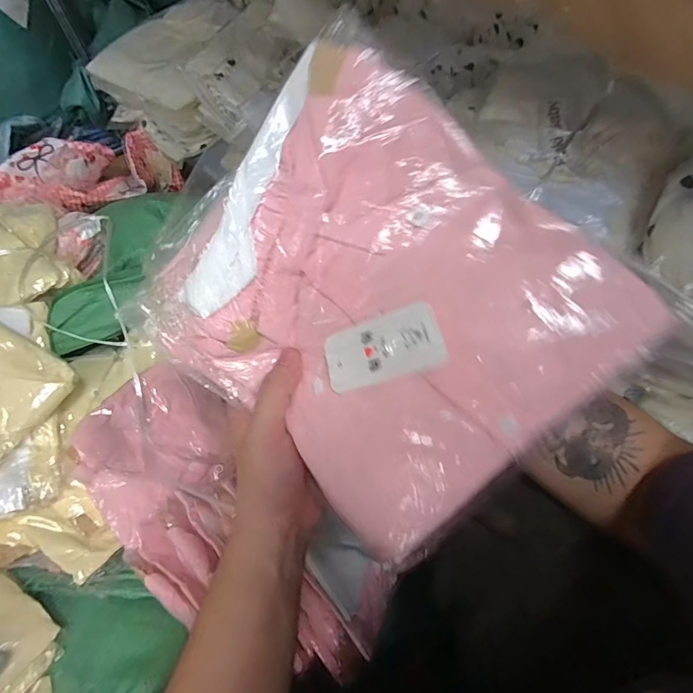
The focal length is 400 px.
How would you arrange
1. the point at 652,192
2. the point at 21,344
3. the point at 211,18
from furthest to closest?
the point at 211,18 > the point at 21,344 > the point at 652,192

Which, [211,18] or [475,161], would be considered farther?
[211,18]

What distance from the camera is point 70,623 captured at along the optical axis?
475 mm

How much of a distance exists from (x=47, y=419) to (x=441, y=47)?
0.719 m

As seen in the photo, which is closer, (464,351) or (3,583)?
(464,351)

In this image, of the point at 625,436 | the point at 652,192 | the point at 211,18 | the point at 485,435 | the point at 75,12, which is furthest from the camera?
the point at 75,12

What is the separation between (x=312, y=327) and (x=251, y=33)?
0.617 m

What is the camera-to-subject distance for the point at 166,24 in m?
0.771

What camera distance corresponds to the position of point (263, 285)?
0.264m

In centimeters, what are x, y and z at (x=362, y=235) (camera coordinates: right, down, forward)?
(1.0, -7.1, 25.1)

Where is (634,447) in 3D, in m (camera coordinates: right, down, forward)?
(0.227, 0.079, 0.316)

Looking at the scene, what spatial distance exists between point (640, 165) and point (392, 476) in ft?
1.264

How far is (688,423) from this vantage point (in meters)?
0.514

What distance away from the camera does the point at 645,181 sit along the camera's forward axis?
0.374 meters

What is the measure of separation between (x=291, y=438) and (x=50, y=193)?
831 millimetres

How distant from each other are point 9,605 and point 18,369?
25.5cm

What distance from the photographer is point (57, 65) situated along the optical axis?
0.818m

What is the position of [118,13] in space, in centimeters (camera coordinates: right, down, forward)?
(-46.7, -68.4, 80.2)

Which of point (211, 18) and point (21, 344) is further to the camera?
point (211, 18)

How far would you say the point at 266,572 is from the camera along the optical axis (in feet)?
0.868

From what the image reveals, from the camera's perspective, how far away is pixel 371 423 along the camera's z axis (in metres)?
0.253

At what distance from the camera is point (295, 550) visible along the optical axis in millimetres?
286

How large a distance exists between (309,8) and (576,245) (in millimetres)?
680
